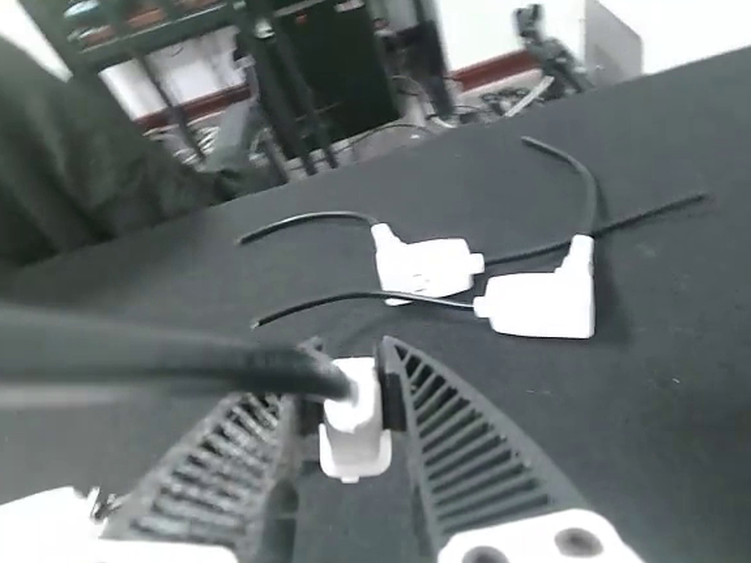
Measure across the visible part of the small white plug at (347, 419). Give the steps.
Physical size ≈ 1.1 cm
Edges: (324, 421), (382, 418)
Size in pixels = √((382 − 324)² + (421 − 418)²) = 58 px
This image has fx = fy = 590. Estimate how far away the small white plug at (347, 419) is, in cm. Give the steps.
Distance from the camera = focal length × physical size ÷ size in pixels = 590 × 1.1 ÷ 58 = 11.2 cm
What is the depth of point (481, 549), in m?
0.076
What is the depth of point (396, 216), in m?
0.397
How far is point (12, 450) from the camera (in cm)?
35.7
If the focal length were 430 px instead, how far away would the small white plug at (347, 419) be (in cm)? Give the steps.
Distance from the camera = focal length × physical size ÷ size in pixels = 430 × 1.1 ÷ 58 = 8.2 cm
